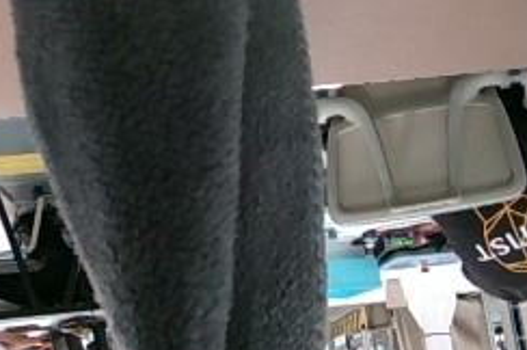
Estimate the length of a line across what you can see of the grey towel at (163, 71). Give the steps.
Real span ≈ 5.6 cm
Edges: (27, 99), (304, 44)
Apparent span = sqrt((304 - 27)^2 + (99 - 44)^2) = 282 px
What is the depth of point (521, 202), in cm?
170.3
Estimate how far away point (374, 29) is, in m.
1.06
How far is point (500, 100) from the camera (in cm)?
173.7
